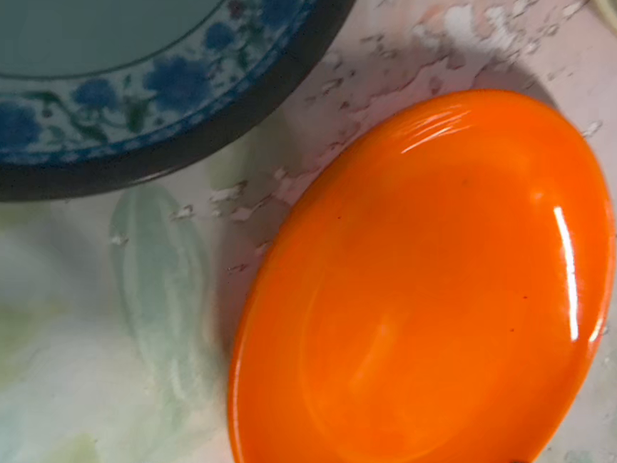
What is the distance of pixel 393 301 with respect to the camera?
0.154 metres

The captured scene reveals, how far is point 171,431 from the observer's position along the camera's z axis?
14.2 centimetres

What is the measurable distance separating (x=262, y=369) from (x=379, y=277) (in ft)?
0.139

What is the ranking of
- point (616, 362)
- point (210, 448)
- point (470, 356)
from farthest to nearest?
point (616, 362), point (470, 356), point (210, 448)

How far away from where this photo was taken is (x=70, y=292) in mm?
119

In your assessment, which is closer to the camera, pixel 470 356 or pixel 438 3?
pixel 438 3

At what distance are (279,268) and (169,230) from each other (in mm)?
29

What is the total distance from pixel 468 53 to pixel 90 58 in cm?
10.5

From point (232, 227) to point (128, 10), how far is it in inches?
2.16

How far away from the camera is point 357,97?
0.132 m

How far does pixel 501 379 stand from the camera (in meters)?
0.183

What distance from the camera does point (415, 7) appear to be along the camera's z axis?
0.130 metres

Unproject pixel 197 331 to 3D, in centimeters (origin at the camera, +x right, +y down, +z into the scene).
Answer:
(-3.0, 2.5, 13.6)

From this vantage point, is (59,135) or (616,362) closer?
(59,135)

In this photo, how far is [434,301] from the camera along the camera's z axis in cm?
16.1

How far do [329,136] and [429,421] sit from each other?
109 mm

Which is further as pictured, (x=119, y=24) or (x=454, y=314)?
(x=454, y=314)

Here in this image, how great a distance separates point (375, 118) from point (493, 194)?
49 millimetres

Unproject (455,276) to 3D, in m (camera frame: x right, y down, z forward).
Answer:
(0.050, 0.014, 0.160)

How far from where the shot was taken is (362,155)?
0.124m

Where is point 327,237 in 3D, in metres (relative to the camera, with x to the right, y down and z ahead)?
(0.006, 0.001, 0.133)

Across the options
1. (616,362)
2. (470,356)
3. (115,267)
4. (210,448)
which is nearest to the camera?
(115,267)

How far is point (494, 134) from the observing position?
0.141m
